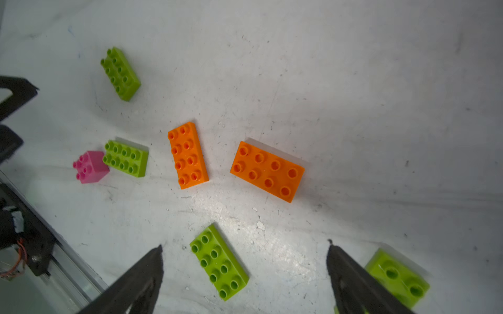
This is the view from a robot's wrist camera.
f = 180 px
Could you work out how far sideways the hand must move to line up with the orange brick at x=259, y=167 (centimeters)? Round it.
right by 1
Quick one: fingertip distance to the pink square brick at x=91, y=168 (centimeters)? Round it. Number only.
25
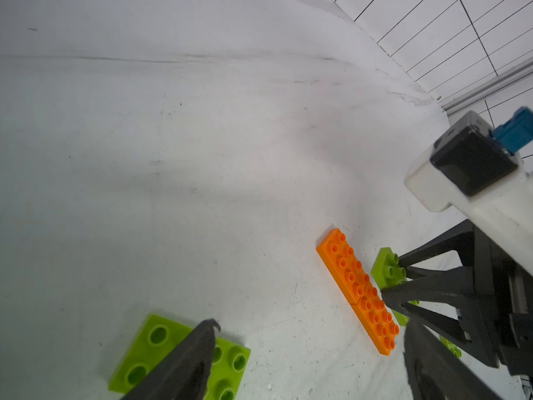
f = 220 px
Could you work out how far sideways the hand must move to line up with the lime-green lego brick at x=162, y=334 (centimeters)? Round it.
left by 7
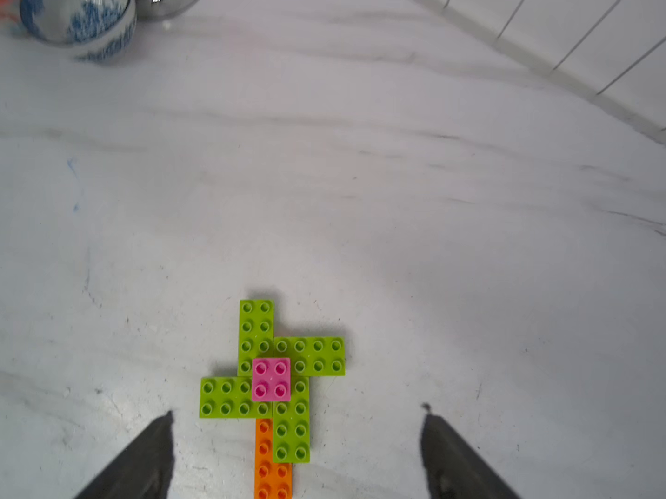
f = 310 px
Could you work out how far sideways the hand must move to line up with the orange bar (centimeters)? Round it.
left by 3
